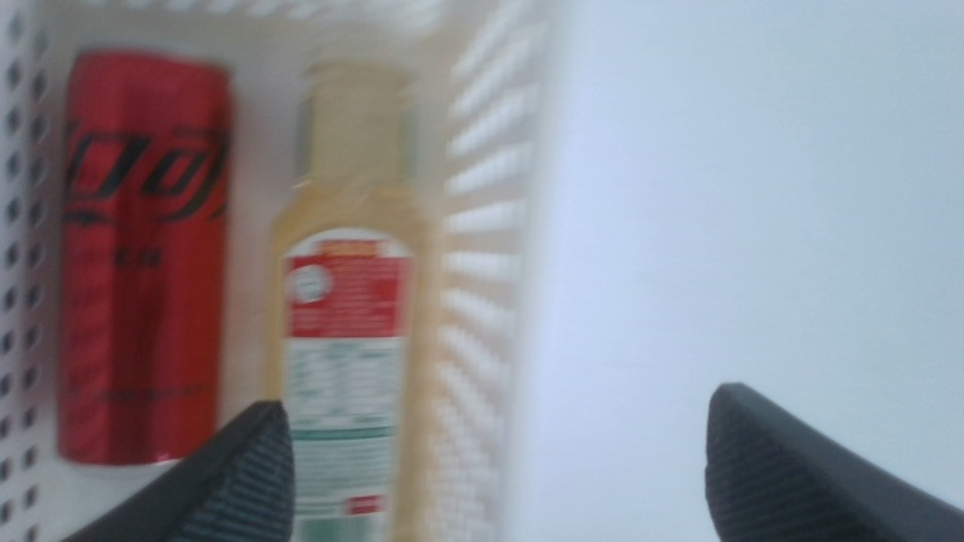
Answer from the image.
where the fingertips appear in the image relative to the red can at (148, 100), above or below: below
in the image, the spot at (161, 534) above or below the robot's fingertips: below
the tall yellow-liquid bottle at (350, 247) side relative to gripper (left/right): left
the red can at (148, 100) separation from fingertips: 7.0 in
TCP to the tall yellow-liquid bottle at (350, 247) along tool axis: 4.6 in
